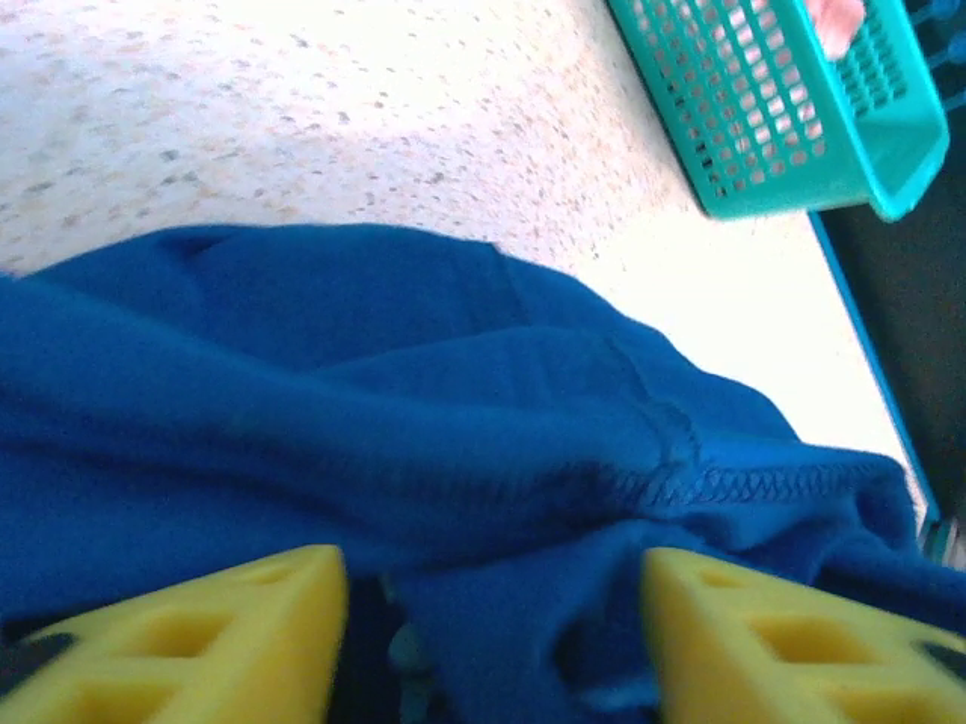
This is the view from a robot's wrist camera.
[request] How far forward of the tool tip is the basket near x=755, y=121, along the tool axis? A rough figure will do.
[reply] 31 cm
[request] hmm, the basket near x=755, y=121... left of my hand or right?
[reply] Right
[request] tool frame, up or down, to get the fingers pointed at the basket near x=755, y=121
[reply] Up
